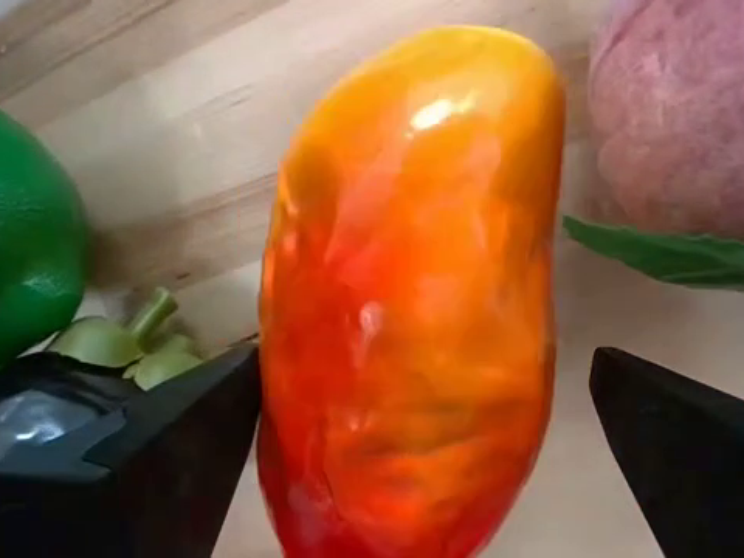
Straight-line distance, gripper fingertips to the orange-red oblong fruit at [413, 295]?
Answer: 3.9 centimetres
